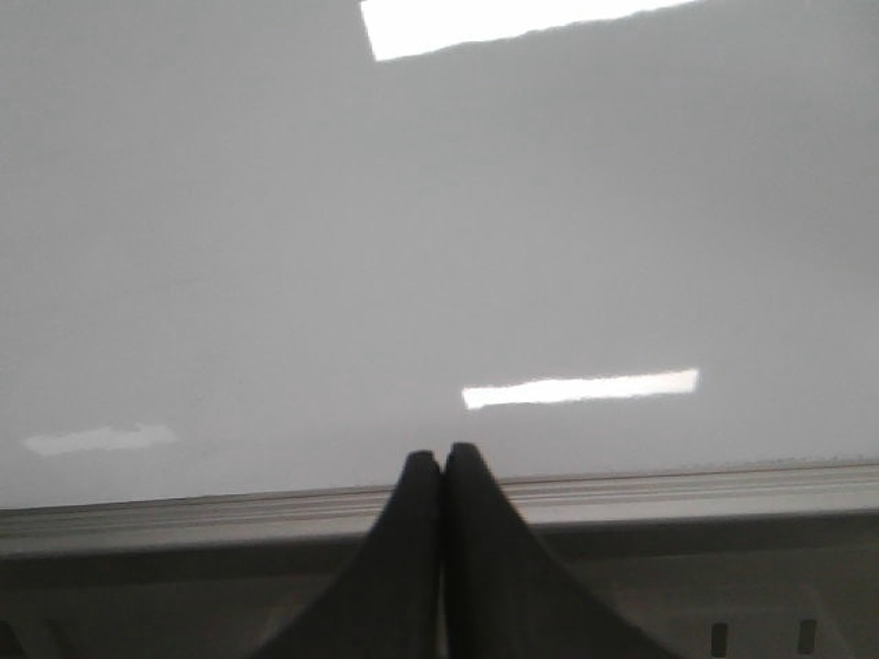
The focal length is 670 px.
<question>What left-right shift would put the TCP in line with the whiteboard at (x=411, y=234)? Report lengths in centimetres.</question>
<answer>left 1.2 centimetres</answer>
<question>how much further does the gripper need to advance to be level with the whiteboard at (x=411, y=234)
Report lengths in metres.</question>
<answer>about 0.174 metres</answer>
